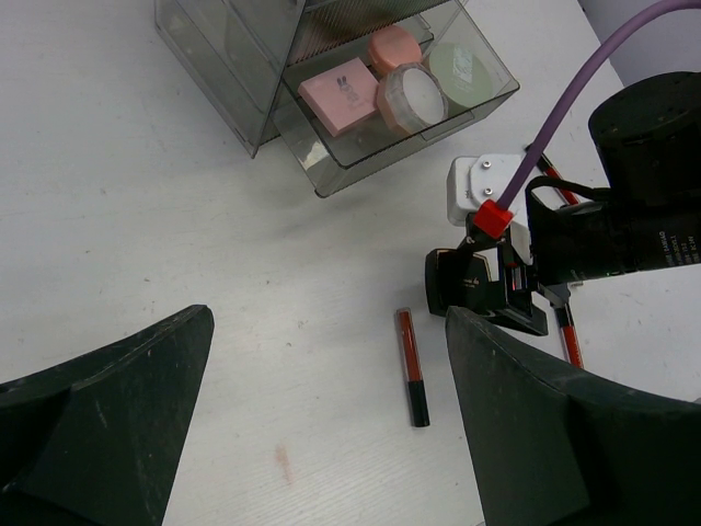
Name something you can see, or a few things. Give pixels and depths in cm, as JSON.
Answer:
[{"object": "pink square palette", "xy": [345, 93], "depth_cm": 37.6}, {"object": "small pink jar", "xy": [394, 49], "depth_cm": 40.8}, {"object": "round silver tin", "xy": [411, 96], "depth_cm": 36.9}]

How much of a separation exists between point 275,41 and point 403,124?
13.2 cm

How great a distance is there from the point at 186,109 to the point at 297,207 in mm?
136

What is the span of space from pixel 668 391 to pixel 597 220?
1.119 ft

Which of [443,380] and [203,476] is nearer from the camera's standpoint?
[203,476]

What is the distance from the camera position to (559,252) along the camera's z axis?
30.9cm

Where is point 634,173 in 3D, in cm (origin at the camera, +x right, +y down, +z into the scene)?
(16.9, -5.4, 24.6)

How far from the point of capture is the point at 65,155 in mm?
342

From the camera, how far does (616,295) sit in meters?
0.520

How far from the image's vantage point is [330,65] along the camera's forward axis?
38.6 centimetres

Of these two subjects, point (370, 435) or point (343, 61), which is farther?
point (343, 61)

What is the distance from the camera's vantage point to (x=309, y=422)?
0.341 metres

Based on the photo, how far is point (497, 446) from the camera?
0.100 m

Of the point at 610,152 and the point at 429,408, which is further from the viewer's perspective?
the point at 429,408

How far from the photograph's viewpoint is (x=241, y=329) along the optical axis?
1.138 feet

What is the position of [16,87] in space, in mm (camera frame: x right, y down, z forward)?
(-264, -146, 345)

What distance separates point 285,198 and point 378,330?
14.8 cm

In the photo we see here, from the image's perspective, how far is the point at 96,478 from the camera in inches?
3.27
